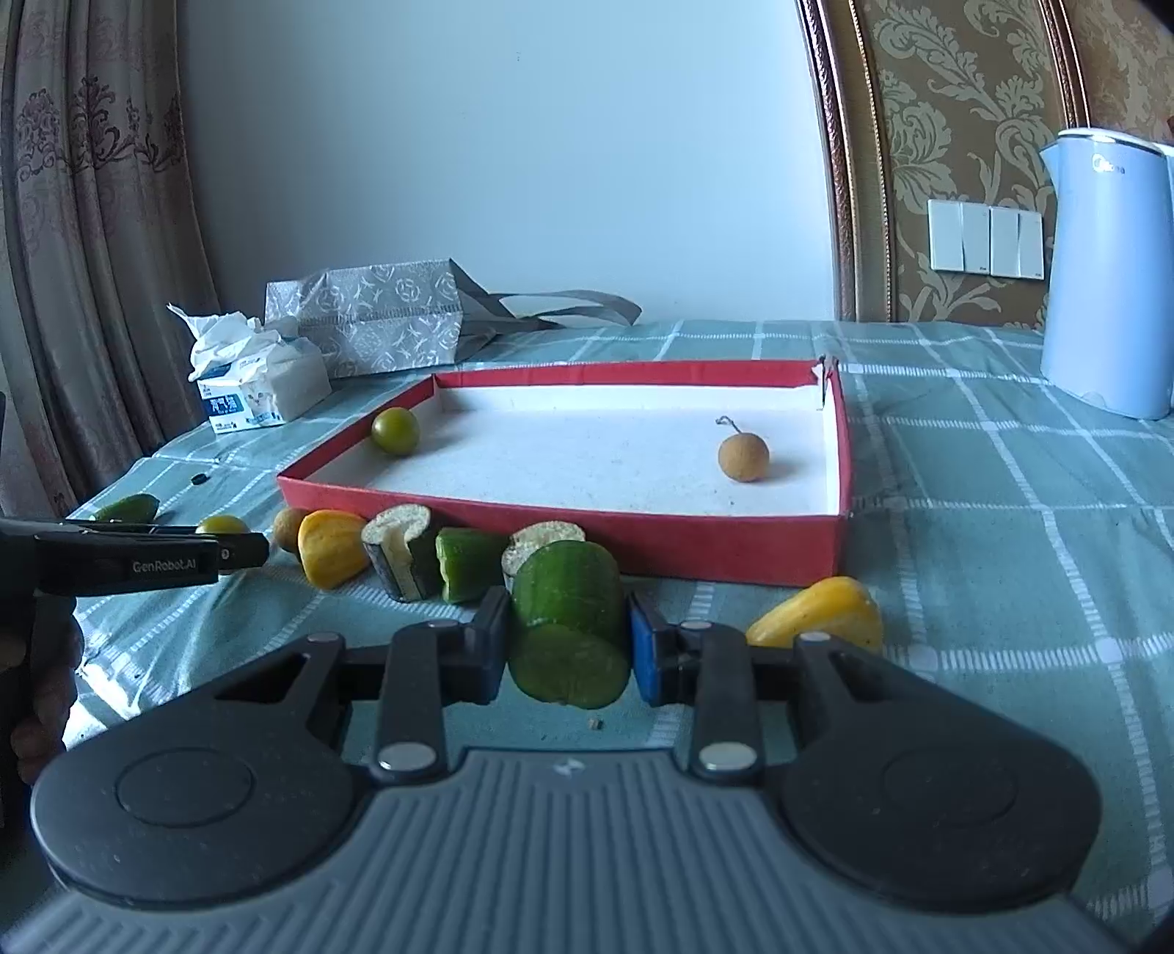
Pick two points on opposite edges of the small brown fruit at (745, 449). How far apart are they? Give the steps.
Actual size ≈ 2.7 cm
Opposite edges: (718, 450), (769, 449)
Size in pixels = √((769 - 718)² + (450 - 449)²) = 51 px
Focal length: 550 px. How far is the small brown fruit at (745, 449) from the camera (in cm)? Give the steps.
Depth = focal length · actual size / size in pixels = 550 · 2.7 / 51 = 29.1 cm
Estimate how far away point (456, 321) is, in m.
0.563
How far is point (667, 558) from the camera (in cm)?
21.6
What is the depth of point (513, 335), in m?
0.669
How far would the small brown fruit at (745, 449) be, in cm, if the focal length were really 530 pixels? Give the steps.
Depth = focal length · actual size / size in pixels = 530 · 2.7 / 51 = 28.1 cm
